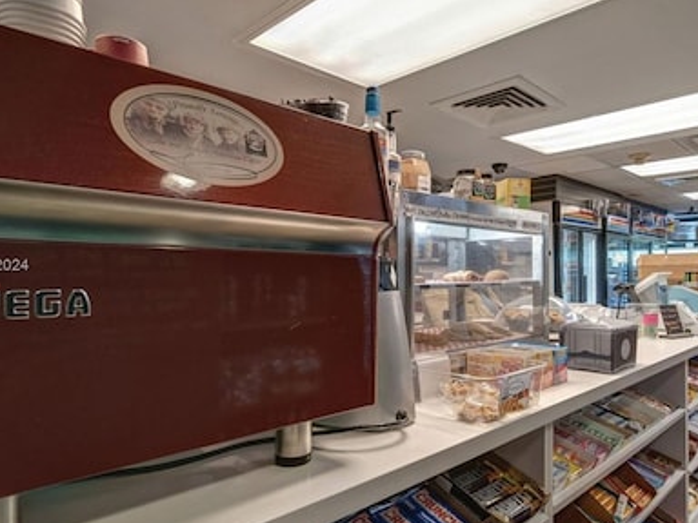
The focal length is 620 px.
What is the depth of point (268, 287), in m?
0.72
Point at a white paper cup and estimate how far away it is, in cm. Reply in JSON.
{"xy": [40, 22], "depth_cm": 61.9}
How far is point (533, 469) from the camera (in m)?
1.18
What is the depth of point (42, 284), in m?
0.57
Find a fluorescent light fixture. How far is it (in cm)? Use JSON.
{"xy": [646, 120], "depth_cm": 318.3}
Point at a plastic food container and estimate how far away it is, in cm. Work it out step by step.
Pixel: (489, 394)
Edge pixels: (444, 400), (538, 387)
Apparent span = sqrt((538 - 444)^2 + (400 - 387)^2) = 95 px
Real span: about 16.9 cm
Distance = focal length * real span / apparent span = 620 * 16.9 / 95 = 110.3 cm
